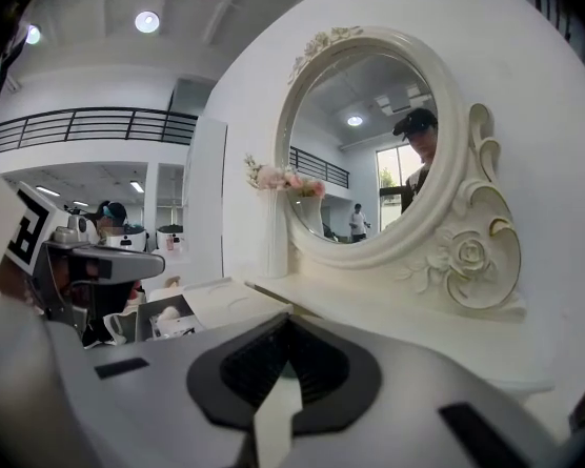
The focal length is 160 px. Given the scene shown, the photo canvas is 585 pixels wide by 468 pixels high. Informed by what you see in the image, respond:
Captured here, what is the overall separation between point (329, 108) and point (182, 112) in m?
4.559

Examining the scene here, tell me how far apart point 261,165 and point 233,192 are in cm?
61.5

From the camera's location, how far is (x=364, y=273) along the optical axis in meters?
0.291

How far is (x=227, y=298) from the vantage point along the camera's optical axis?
316mm

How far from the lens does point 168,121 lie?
272.5 centimetres

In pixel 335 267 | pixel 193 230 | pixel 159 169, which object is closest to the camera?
pixel 335 267

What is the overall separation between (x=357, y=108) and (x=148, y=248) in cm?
355.5

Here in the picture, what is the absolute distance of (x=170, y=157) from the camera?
2539 millimetres

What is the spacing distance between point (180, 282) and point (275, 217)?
101.2cm

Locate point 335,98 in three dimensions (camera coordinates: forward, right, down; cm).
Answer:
(37.7, 12.4, -39.9)

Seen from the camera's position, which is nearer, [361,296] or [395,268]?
[395,268]

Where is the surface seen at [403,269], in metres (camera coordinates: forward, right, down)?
(0.234, 0.190, 0.060)

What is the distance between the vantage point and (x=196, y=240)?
1046 mm

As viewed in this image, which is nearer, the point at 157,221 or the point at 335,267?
the point at 335,267

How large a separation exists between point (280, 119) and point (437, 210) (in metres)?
0.539

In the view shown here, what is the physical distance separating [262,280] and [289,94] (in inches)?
24.05

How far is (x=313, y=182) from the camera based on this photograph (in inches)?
18.33

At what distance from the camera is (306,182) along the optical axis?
18.33 inches

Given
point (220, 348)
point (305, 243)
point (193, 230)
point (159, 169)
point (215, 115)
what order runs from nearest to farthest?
1. point (220, 348)
2. point (305, 243)
3. point (193, 230)
4. point (215, 115)
5. point (159, 169)

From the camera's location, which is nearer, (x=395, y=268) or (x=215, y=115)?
(x=395, y=268)

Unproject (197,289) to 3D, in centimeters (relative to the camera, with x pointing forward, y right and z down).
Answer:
(34.6, -23.6, 13.7)

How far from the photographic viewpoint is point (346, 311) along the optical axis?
23.0 centimetres

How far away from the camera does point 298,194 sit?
519 millimetres
